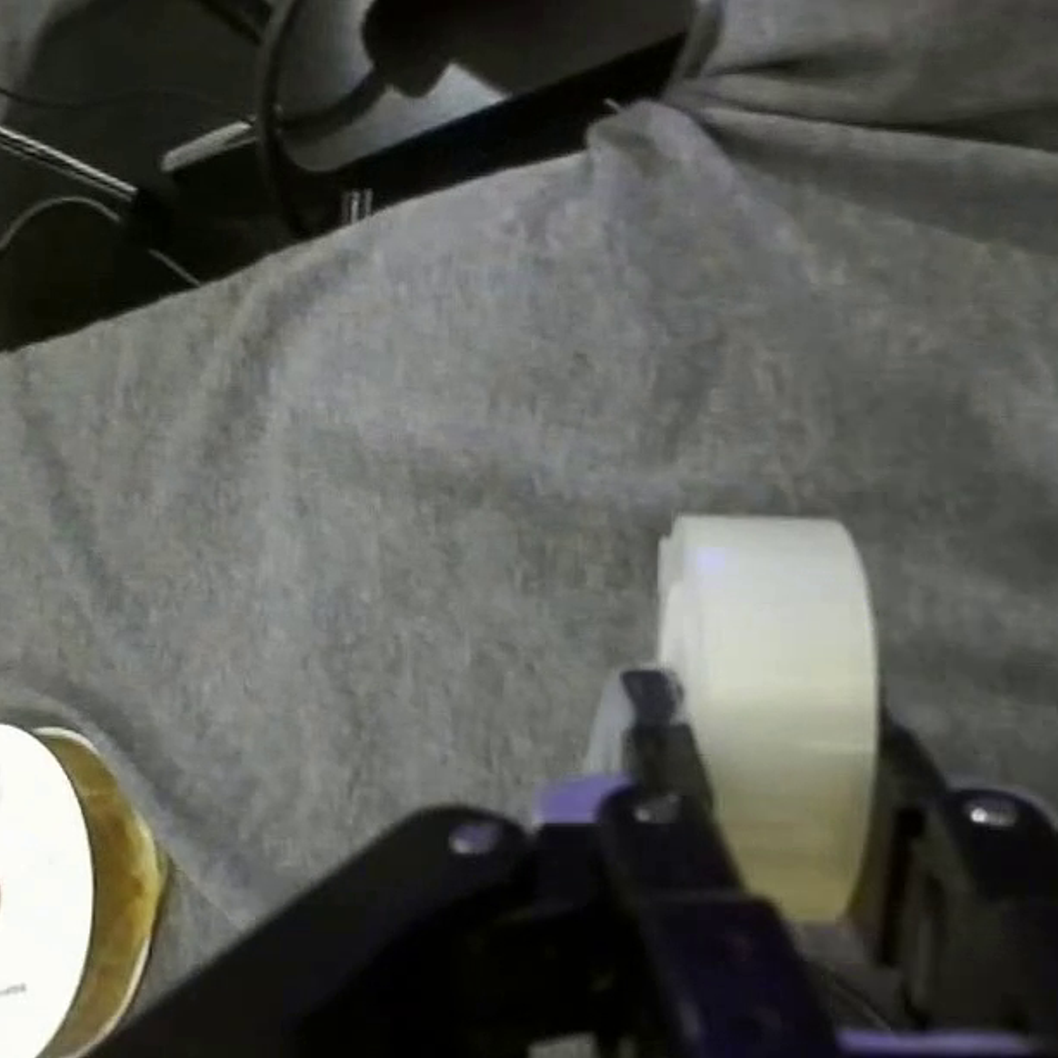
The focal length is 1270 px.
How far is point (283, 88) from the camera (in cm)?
38.6
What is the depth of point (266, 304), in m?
0.371
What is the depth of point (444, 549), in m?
0.328
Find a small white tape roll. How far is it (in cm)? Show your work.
Location: (765, 648)
Edges: (689, 717), (877, 717)
Apparent span = 877 - 689 = 188 px
Physical span ≈ 2.2 cm
Distance from the camera = focal length · physical span / apparent span = 1270 · 2.2 / 188 = 14.9 cm
